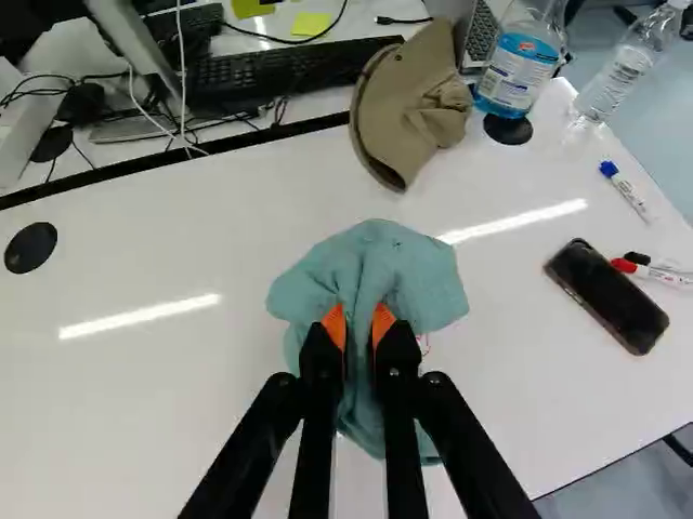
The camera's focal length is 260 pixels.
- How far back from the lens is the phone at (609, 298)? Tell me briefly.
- That's 34.3cm.
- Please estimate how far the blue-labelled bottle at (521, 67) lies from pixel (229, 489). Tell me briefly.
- 57.7cm or so.
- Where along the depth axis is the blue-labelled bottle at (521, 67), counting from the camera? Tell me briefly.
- The depth is 39.5cm.
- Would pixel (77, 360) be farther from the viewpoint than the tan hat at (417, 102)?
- no
